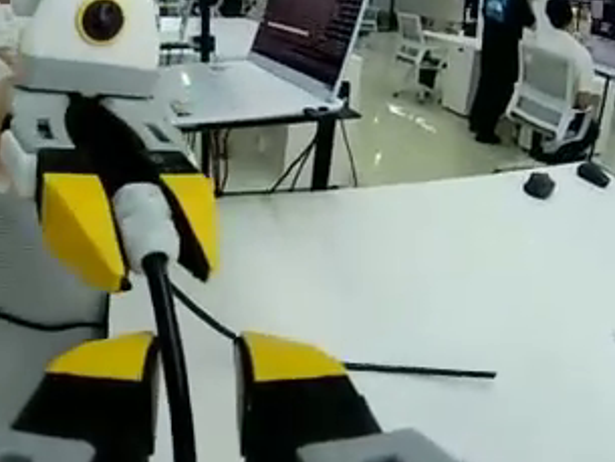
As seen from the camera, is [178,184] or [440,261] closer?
[178,184]

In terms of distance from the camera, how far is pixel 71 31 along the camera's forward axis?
168mm

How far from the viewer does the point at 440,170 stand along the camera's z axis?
9.235 ft

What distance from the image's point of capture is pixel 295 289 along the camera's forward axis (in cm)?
48.5

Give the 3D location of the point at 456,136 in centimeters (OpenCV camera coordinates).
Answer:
(133.9, -76.0, 352.5)

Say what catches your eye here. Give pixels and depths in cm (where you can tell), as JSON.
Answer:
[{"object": "cable", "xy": [182, 436]}, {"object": "gland", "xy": [148, 247], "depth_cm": 12.7}]

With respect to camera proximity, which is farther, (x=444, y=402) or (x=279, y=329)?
(x=279, y=329)

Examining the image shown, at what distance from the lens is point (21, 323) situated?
27.2 centimetres

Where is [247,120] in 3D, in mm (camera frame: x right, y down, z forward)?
(-79, -147, 546)

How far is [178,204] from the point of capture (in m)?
0.148

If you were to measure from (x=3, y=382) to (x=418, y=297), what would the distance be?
1.414 ft

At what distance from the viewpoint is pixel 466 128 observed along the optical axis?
146.56 inches

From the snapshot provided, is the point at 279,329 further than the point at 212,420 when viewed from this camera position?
Yes

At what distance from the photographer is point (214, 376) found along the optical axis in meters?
0.364

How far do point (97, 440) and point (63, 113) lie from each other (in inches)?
6.39

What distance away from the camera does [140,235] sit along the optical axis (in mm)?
128

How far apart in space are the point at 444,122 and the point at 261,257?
3710 mm
